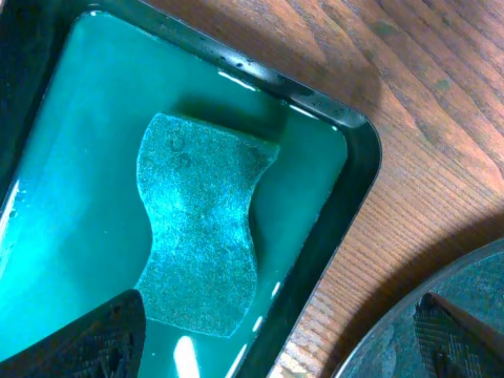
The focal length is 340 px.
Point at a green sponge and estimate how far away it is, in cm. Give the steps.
Pixel: (200, 227)
Edge pixels: (180, 328), (212, 124)
Apparent size = √((212 - 180)² + (328 - 124)²) = 206 px
True size ≈ 11.5 cm
Distance from the camera = focal length × true size / apparent size = 340 × 11.5 / 206 = 19.0 cm
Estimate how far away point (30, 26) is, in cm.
16.2
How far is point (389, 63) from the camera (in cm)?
20.2
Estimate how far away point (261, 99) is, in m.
0.197
